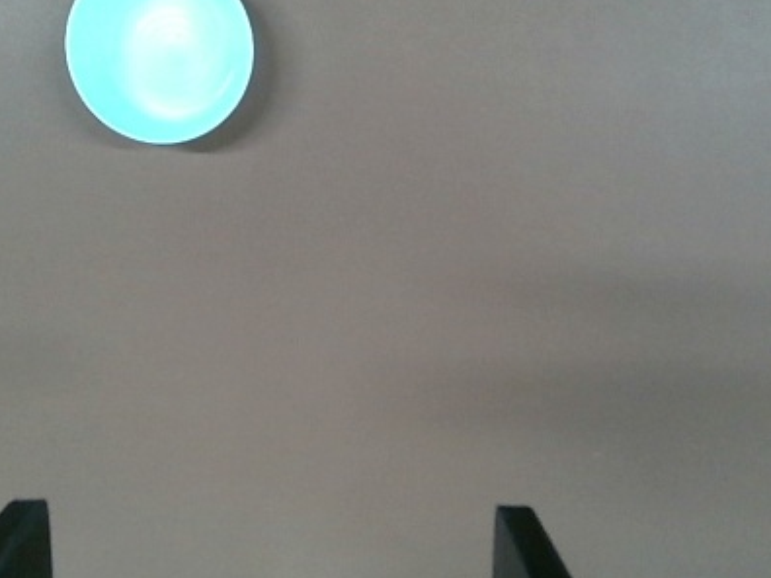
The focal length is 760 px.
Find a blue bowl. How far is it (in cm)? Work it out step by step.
Location: (161, 49)
Edges: (70, 9), (248, 85)
Size in pixels = √((248 - 70)² + (85 - 9)²) = 194 px
True size ≈ 12.1 cm
Distance from the camera = focal length × true size / size in pixels = 760 × 12.1 / 194 = 47.4 cm
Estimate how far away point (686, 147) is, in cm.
52.5
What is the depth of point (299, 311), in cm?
55.1
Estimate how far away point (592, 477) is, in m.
0.57
